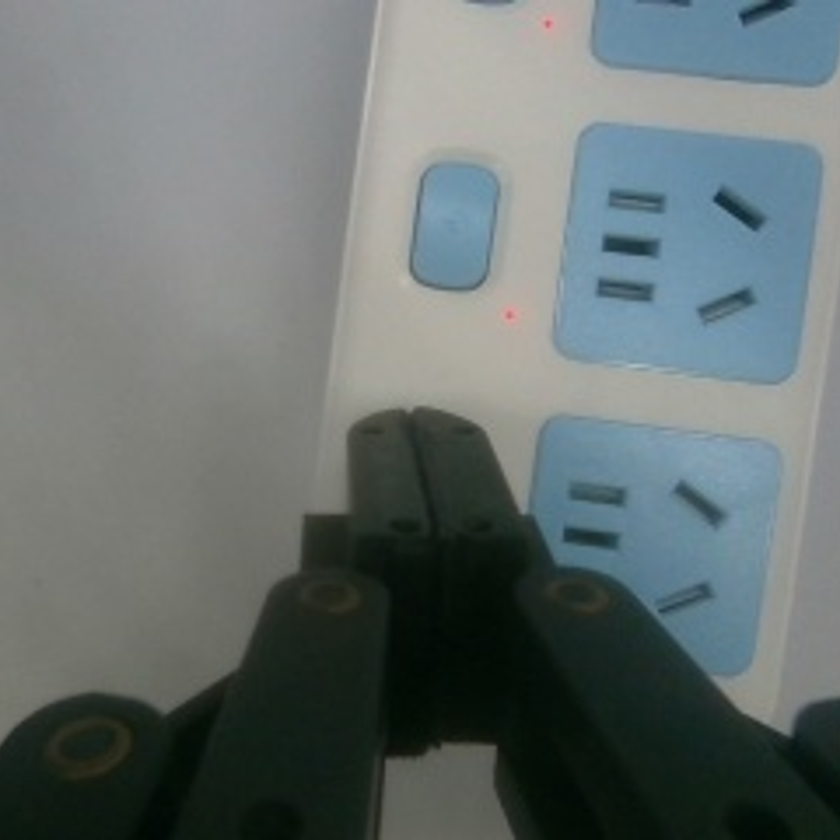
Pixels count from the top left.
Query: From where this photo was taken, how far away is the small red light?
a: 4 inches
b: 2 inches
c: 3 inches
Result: a
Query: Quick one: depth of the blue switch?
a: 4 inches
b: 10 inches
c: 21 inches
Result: a
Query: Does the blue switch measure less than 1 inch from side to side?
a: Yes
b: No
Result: a
